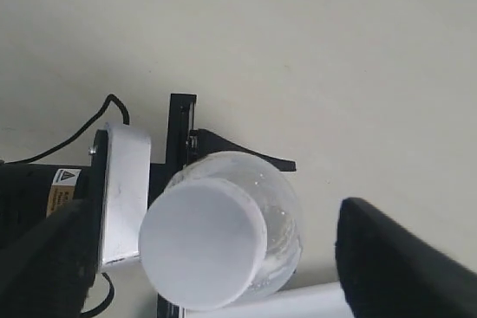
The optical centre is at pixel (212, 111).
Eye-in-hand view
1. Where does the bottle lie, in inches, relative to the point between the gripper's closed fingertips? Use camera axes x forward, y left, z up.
(0.5, 0.0, -0.3)
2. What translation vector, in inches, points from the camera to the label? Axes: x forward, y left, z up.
(10.9, 3.8, -2.0)
